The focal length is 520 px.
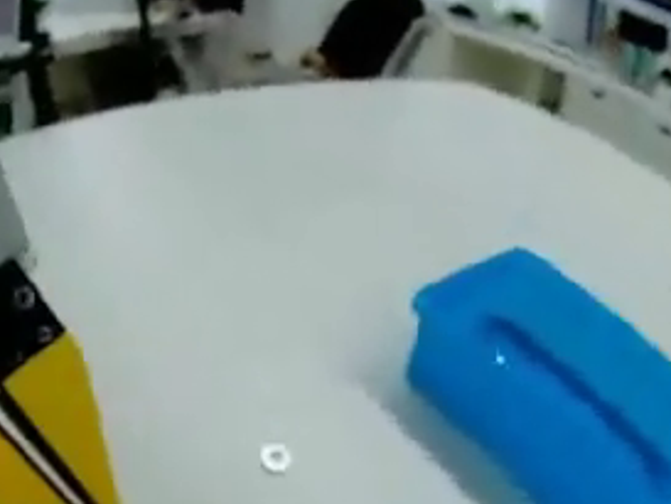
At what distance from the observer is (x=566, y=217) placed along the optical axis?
55.8 centimetres

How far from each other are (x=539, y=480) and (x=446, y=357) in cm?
7.8

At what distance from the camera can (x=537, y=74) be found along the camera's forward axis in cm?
347.3

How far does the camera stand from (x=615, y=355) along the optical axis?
29.3 centimetres

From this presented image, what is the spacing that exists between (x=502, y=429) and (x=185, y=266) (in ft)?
0.777

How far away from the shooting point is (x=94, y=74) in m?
2.343

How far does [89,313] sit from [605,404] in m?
0.338

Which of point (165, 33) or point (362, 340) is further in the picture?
point (165, 33)

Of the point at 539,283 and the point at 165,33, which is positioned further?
the point at 165,33

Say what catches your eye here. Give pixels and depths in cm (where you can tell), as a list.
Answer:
- white desk (232, 242): 39.5 cm
- blue rectangular plastic container (564, 406)

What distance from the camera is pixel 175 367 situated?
10.70 inches

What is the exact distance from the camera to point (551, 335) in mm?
326

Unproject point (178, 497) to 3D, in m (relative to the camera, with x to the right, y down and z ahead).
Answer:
(-0.067, 0.107, 0.202)

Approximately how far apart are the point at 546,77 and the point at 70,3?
3.497 meters

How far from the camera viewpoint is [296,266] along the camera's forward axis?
376mm

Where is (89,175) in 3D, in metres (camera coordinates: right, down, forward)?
(-0.244, -0.089, 0.494)

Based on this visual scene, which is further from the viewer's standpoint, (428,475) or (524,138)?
(524,138)

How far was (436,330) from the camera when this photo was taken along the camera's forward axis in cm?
25.8
